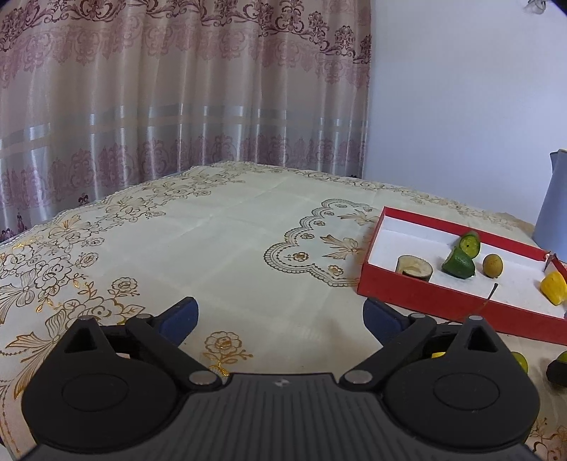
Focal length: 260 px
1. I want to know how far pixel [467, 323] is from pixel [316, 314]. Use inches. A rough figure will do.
6 inches
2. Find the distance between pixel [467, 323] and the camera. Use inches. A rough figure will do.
3 inches
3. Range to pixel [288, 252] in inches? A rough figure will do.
12 inches
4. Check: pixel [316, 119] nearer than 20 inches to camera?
no
